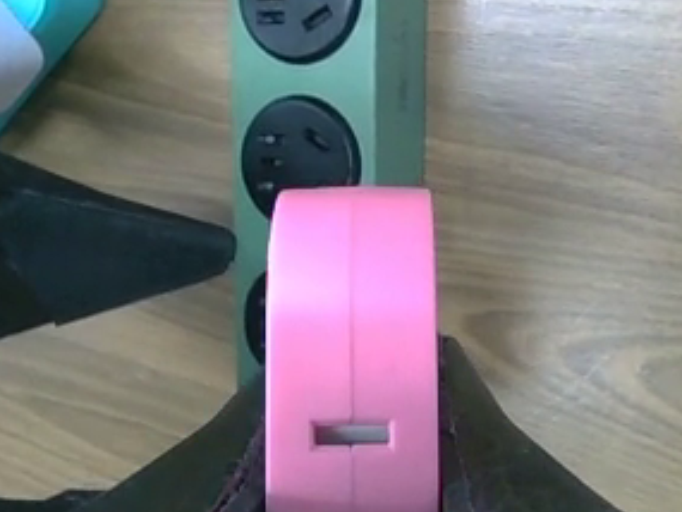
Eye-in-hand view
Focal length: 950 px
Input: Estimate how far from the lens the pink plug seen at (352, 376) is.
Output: 94 millimeters
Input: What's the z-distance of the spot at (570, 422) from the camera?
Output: 257 millimeters
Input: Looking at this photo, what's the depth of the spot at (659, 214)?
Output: 236 millimeters
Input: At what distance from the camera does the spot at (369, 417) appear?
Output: 92 millimeters
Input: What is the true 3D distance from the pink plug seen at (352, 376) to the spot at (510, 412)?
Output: 182 millimeters
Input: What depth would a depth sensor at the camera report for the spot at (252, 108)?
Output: 262 millimeters
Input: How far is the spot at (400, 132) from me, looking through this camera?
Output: 253 millimeters
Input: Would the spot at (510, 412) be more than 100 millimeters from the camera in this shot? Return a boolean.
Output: true
